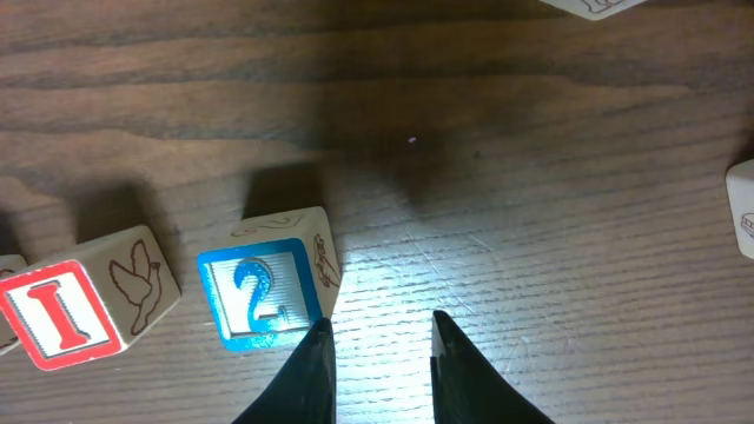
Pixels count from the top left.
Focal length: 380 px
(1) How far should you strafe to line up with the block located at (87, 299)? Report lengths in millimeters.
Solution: Left 77 mm
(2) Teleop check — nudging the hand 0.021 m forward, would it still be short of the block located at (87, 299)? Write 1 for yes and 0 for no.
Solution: 0
